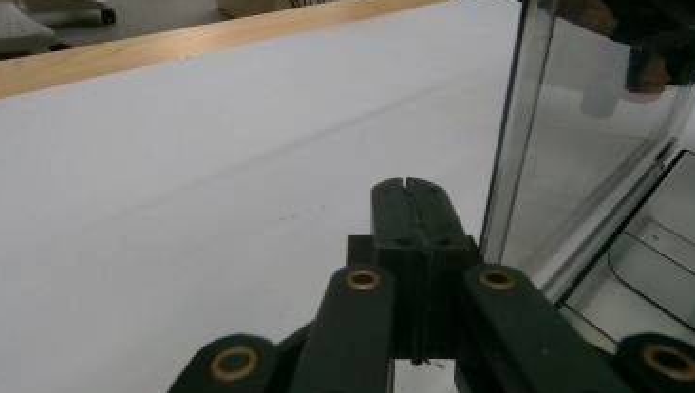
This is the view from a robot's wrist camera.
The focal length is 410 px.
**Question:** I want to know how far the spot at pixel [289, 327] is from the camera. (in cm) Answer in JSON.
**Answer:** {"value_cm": 16.0}

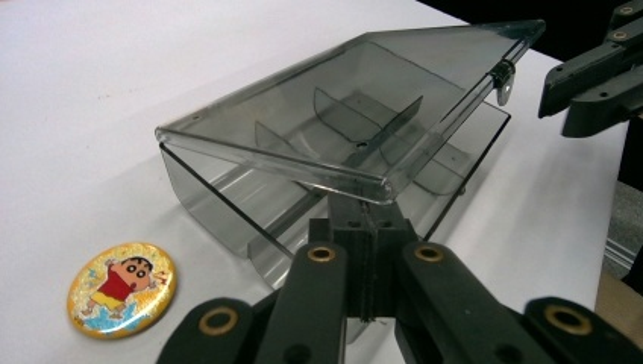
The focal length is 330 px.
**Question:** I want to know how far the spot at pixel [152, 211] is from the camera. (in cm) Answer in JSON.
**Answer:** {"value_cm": 18.0}

